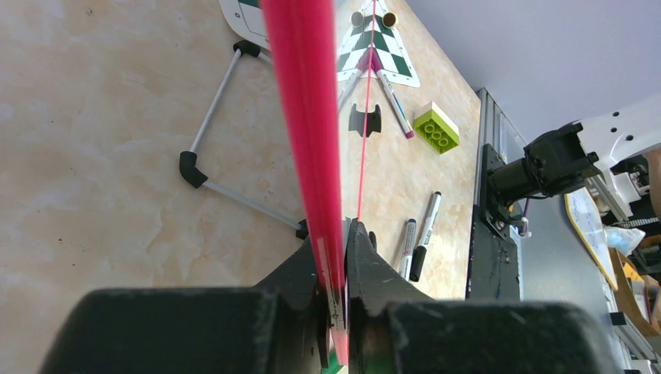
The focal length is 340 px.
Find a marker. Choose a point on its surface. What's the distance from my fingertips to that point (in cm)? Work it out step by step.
Where the fingertips would meet: pixel (336, 230), depth ≈ 14.9 cm
Marker: pixel (377, 66), depth ≈ 45.9 cm
Forward = object depth − fingertip depth = 45.9 − 14.9 = 31.0 cm
Right of the fingertips ≈ 5.7 cm
Down from the fingertips ≈ -18.4 cm
Distance = √(forward² + right² + down²) = √(31.0² + 5.7² + (-18.4)²) = 36.5 cm
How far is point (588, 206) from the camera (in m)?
0.974
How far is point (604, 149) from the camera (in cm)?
43.1
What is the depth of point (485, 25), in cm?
69.3
